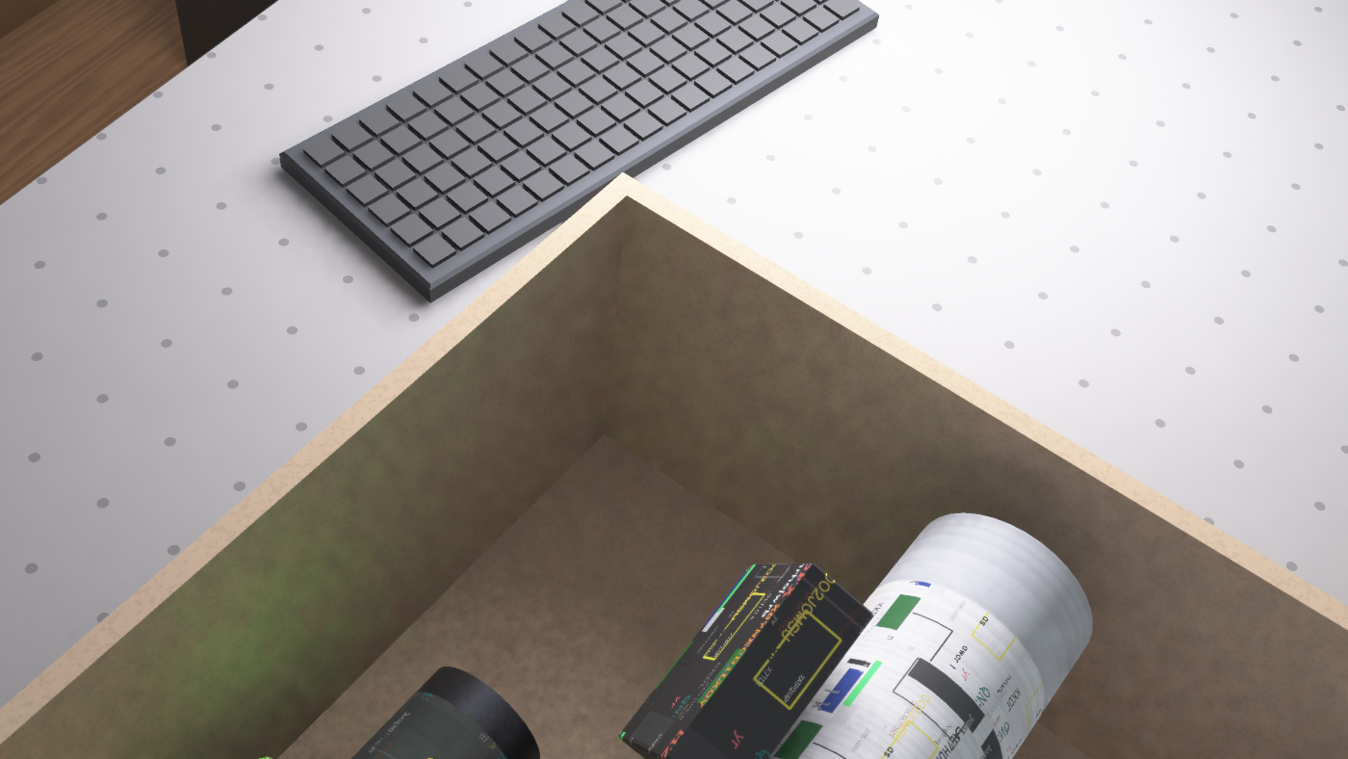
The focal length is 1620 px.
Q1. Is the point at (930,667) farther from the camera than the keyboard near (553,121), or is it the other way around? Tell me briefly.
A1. The keyboard near (553,121) is farther.

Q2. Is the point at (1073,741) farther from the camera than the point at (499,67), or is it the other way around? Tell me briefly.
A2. The point at (499,67) is farther.

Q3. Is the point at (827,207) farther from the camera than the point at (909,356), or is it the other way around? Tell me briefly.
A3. The point at (827,207) is farther.

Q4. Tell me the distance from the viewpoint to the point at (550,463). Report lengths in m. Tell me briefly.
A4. It's 0.762 metres away.

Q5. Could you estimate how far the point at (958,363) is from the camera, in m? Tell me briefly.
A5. 0.854 metres from the camera.

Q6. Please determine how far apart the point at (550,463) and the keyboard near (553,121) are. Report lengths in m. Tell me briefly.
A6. It comes to 0.242 metres.

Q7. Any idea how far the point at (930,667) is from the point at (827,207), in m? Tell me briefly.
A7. 0.409 metres

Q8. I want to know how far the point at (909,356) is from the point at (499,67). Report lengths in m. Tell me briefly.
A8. Straight line: 0.404 metres.

